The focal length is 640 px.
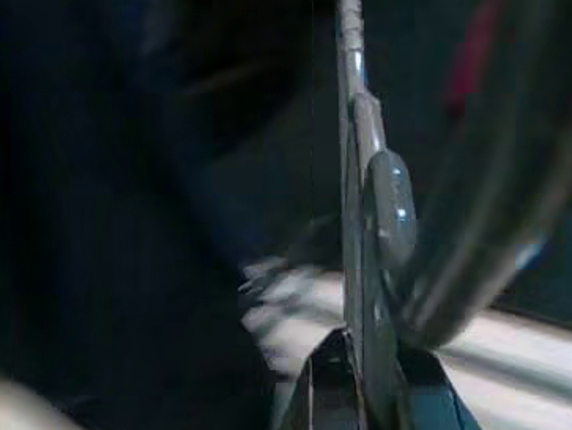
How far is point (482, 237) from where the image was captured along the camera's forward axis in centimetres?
6.8

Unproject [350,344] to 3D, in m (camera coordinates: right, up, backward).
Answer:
(0.009, -0.019, -0.092)

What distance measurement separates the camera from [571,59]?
0.058 metres

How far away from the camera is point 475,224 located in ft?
0.225

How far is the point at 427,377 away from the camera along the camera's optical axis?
0.260 feet

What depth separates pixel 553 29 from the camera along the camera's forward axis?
58 millimetres

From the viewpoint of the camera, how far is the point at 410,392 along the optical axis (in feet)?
0.250

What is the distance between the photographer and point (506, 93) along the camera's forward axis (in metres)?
0.060

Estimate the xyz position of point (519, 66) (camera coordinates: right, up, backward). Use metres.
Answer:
(0.021, 0.014, -0.059)

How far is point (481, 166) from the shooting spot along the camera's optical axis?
6.4cm

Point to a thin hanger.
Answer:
(353, 81)
